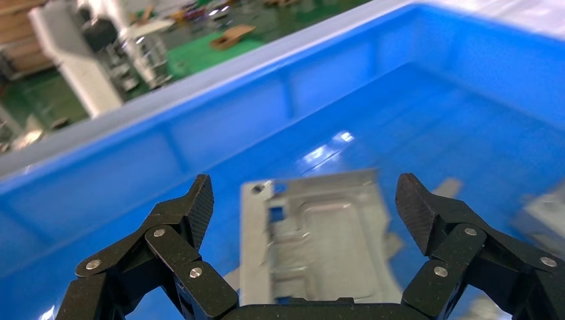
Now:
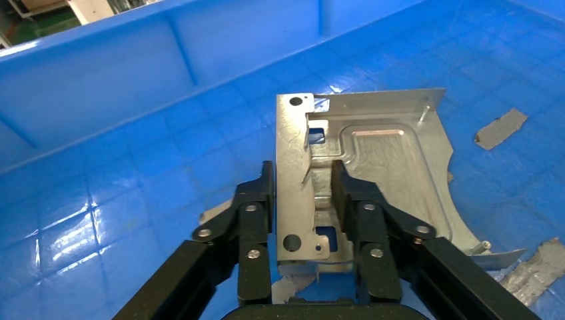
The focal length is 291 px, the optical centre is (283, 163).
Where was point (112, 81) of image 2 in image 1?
[116, 179]
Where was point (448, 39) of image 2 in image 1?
[398, 113]
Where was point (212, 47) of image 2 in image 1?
[200, 141]
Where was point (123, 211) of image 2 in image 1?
hidden
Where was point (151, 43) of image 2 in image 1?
[149, 147]
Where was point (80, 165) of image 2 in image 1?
[87, 253]
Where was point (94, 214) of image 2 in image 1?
hidden
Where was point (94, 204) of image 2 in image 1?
hidden
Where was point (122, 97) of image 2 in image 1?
[123, 190]
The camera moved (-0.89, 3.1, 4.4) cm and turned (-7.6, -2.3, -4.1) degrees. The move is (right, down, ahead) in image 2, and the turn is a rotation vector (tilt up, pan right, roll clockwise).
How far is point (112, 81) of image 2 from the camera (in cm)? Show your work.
Match in image 1: (116, 179)
Lens distortion: small
Without the rotation = (116, 179) rotated by (7.6, 2.3, 4.1) degrees = (131, 129)
Shift in y = 129 - 81 = 48 px
Pixels from centre = 129 - 163 = -34 px
Depth = (focal length * move down - pixels from centre * move ahead) / shift = (291 * 3.1 - (-34) * 4.4) / 48 = (902.1 - (-149.6)) / 48 = 1051.7 / 48 = 21.9 cm
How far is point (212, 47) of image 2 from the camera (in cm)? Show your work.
Match in image 1: (200, 141)
Lens distortion: small
Without the rotation = (200, 141) rotated by (7.6, 2.3, 4.1) degrees = (214, 96)
Shift in y = 96 - 47 = 49 px
Pixels from centre = 96 - 163 = -67 px
Depth = (focal length * move down - pixels from centre * move ahead) / shift = (291 * 3.1 - (-67) * 4.4) / 49 = (902.1 - (-294.8)) / 49 = 1196.9 / 49 = 24.4 cm
